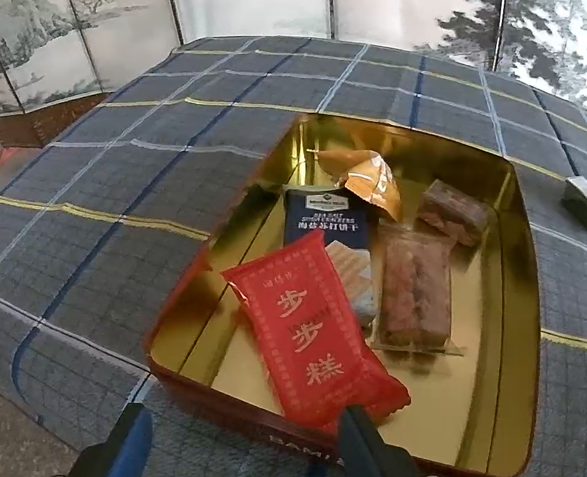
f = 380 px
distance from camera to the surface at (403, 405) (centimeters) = 16
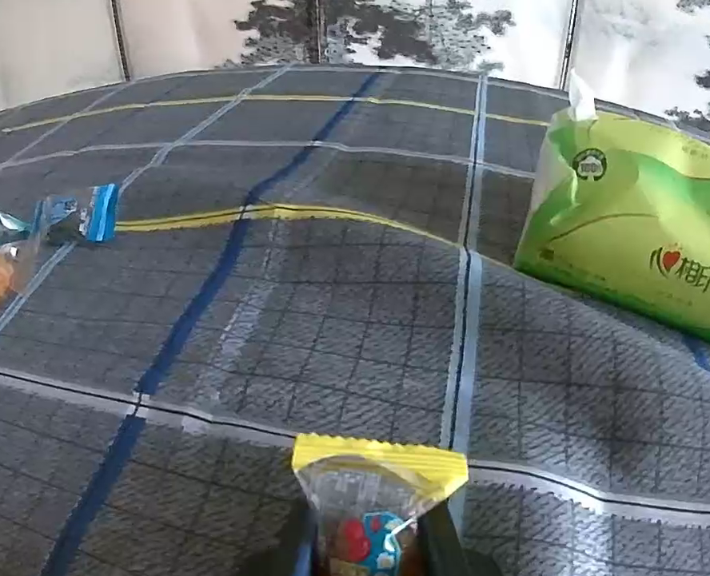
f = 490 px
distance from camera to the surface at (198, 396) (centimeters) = 15
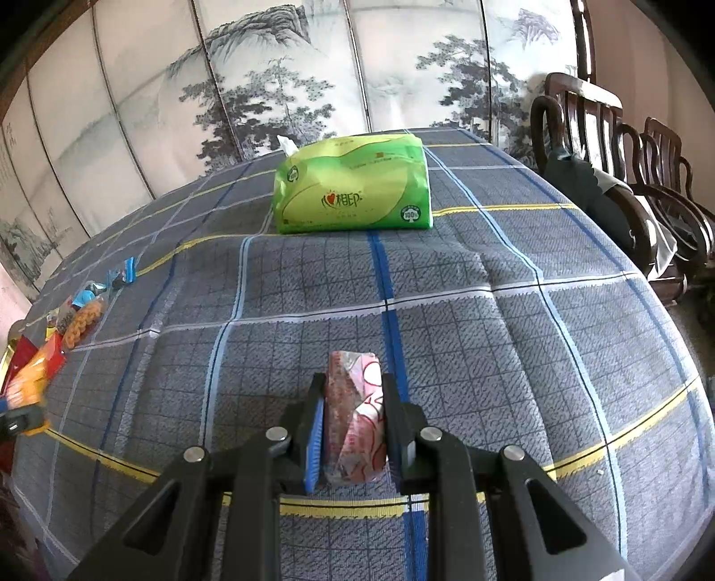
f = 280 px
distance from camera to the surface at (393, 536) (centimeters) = 8
